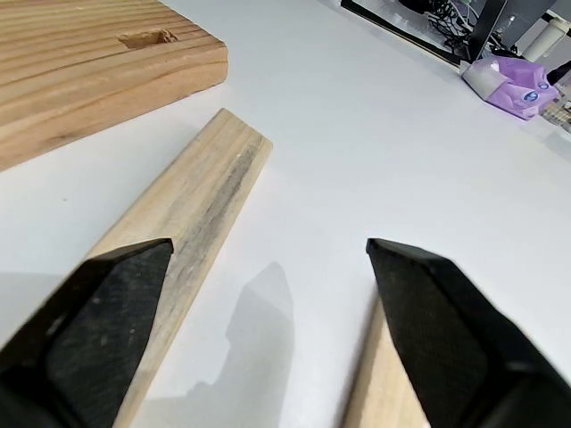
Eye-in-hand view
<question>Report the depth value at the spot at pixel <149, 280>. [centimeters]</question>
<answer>That's 8.3 cm.</answer>
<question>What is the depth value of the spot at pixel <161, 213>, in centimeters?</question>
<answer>Roughly 11.5 cm.</answer>
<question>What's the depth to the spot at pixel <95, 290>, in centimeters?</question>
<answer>About 6.1 cm from the camera.</answer>
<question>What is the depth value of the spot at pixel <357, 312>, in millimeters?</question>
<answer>131 mm from the camera.</answer>
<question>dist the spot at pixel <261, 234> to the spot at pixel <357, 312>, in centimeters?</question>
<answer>I get 6.0 cm.</answer>
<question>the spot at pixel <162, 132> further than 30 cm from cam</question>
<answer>no</answer>
